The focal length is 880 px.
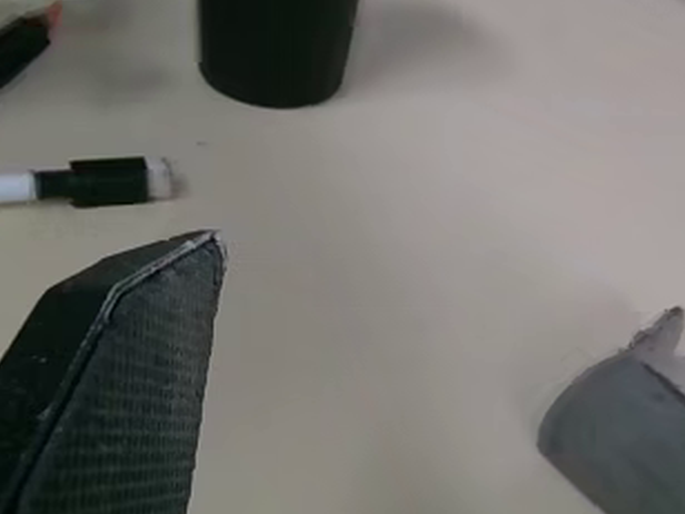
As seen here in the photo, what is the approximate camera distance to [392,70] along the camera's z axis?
39.5 centimetres

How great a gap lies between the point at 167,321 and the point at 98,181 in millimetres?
210

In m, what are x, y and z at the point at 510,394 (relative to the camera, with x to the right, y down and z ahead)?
(0.047, 0.038, 0.242)

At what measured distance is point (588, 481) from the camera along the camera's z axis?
21.3cm

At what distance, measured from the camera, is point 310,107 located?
1.177 feet

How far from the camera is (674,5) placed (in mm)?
521

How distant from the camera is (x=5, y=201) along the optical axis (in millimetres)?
285

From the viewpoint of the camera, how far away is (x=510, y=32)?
446 mm

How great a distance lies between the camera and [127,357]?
77mm

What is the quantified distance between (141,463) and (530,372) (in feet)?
0.605

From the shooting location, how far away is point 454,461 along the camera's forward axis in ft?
0.731

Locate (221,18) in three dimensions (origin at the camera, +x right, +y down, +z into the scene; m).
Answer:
(-0.045, -0.091, 0.336)

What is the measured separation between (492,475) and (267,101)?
7.49 inches

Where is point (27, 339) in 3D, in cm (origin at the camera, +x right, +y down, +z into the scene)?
(-2.5, 0.7, 7.5)

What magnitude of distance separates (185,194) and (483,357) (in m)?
0.117

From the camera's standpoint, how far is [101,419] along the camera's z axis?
7.2cm
